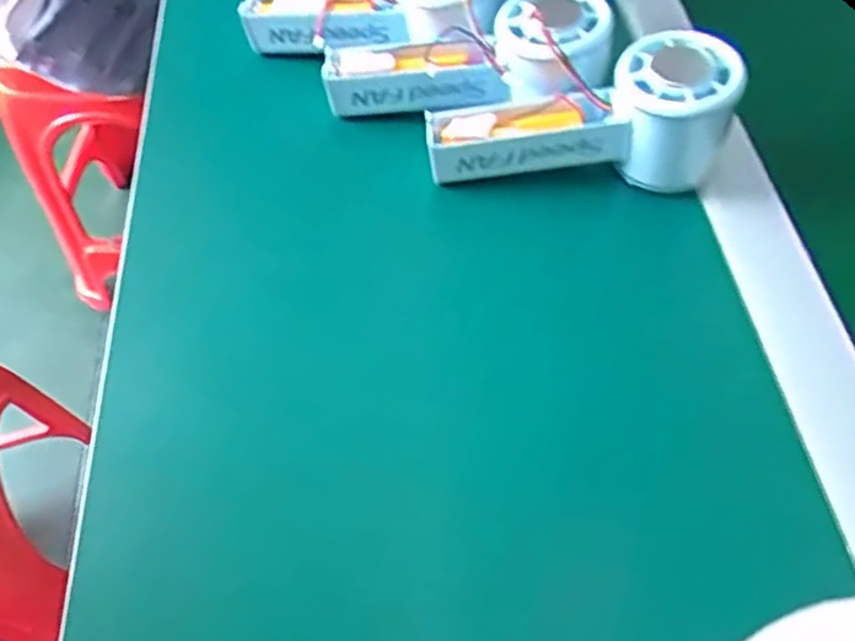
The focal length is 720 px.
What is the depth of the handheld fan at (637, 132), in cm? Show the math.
Edge pixels: (425, 113), (734, 113)
True size ≈ 15.9 cm
Size in the image = 734 - 425 = 309 px
Depth = focal length · true size / size in the image = 720 · 15.9 / 309 = 37.0 cm
